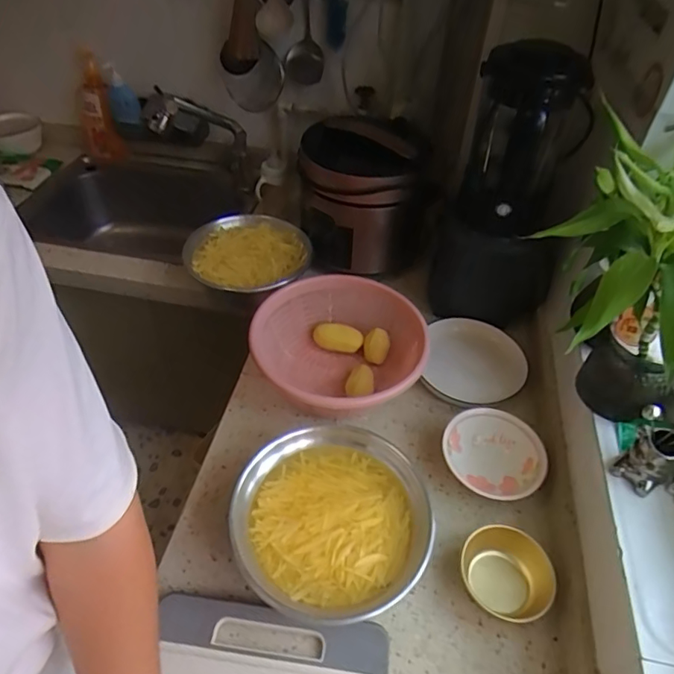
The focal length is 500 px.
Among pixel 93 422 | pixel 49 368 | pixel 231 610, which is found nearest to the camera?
pixel 49 368

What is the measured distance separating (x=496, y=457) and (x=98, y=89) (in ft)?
4.039

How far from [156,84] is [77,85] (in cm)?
20.2

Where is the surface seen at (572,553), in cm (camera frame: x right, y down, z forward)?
(29.9, 27.4, 63.5)

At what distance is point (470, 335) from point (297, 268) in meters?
0.358

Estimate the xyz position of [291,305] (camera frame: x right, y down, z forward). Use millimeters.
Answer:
(-79, -55, 864)

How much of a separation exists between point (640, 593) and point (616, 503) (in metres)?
0.101

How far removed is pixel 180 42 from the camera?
1.126 metres

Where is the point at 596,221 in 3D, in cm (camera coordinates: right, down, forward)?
(22.9, -10.2, 44.2)

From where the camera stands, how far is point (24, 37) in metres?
1.187

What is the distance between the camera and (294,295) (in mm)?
884

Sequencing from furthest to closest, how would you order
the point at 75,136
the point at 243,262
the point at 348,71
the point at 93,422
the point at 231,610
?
the point at 75,136 → the point at 348,71 → the point at 243,262 → the point at 231,610 → the point at 93,422

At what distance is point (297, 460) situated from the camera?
2.354 ft

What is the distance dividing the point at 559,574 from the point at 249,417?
49.7 cm

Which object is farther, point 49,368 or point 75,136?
point 75,136

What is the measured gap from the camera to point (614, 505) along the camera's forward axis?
1.962 ft

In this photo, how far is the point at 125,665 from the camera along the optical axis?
394 millimetres

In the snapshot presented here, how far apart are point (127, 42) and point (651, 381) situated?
1.276 m

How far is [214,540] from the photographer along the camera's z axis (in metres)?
0.691

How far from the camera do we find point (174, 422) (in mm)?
1655

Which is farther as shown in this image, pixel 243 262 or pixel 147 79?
pixel 147 79

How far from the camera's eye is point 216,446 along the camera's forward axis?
0.788 meters

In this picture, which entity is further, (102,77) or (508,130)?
(102,77)
